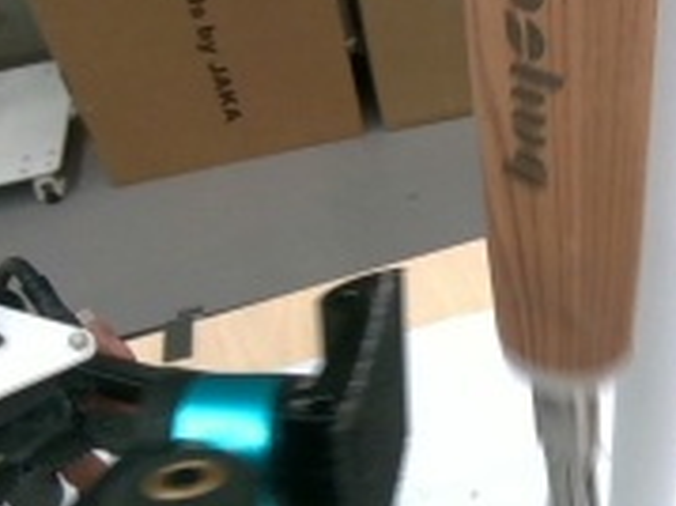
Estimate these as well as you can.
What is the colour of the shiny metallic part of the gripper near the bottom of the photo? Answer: Bright turquoise blue
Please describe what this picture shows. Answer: The picture shows a black gripper with a shiny turquoise section beside an upright wooden handle with a metal shaft, with cardboard boxes standing on a grey floor in the background.
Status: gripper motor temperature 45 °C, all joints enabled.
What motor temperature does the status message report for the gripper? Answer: The reported gripper motor temperature is 45 °C.
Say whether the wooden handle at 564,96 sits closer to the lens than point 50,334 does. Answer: yes
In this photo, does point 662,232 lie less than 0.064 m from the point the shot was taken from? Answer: no
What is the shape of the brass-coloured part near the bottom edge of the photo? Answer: The brass-coloured part is shaped like a round ring.
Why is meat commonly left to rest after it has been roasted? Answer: Meat is rested after roasting so that it retains more of its juices when it is carved.
